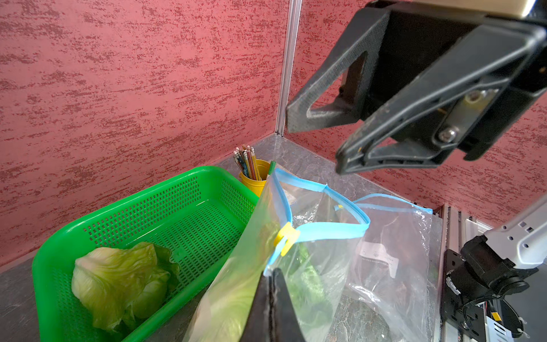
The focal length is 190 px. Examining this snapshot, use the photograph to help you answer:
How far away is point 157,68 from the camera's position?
1.512 ft

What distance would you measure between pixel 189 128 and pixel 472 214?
37.88 inches

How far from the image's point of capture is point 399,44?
0.113 metres

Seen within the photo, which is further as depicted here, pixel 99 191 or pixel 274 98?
pixel 274 98

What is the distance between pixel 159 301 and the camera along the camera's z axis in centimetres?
33.6

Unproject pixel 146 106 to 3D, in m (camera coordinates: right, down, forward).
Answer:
(-0.319, -0.152, 0.478)

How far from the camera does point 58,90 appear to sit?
0.353m

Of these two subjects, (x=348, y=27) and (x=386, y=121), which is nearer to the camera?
(x=386, y=121)

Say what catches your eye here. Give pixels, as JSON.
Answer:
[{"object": "yellow slider", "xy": [287, 233]}]

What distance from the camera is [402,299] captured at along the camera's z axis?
425 millimetres

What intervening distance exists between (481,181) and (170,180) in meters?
0.908

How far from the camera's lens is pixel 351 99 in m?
0.137

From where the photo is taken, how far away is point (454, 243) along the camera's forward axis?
0.557m

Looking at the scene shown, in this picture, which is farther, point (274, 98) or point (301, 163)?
point (274, 98)

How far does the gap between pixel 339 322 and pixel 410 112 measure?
0.431 m

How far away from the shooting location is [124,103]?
0.440 meters

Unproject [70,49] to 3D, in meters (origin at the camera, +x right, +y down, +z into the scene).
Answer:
(-0.368, -0.206, 0.342)

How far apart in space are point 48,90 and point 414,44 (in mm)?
546
